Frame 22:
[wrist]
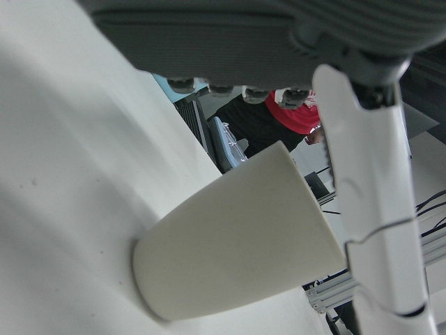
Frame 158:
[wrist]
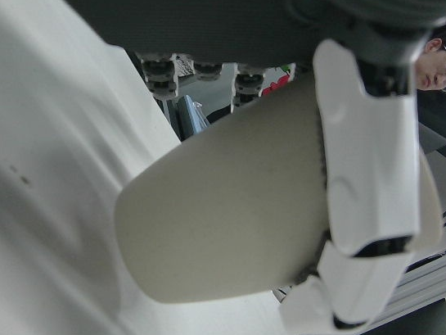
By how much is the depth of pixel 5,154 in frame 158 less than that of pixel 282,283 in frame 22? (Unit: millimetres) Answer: 28 millimeters
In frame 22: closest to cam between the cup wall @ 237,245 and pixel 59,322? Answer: pixel 59,322
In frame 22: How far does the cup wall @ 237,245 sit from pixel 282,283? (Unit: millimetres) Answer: approx. 30 millimeters
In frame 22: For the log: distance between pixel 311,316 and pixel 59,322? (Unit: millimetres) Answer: approx. 647 millimeters
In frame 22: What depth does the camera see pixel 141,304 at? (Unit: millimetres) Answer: approx. 176 millimeters
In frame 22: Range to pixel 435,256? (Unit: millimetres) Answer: approx. 685 millimeters
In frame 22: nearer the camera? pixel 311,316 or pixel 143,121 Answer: pixel 143,121
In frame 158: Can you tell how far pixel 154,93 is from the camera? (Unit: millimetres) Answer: approx. 160 millimeters
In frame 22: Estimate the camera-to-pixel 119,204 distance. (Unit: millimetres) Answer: approx. 204 millimeters
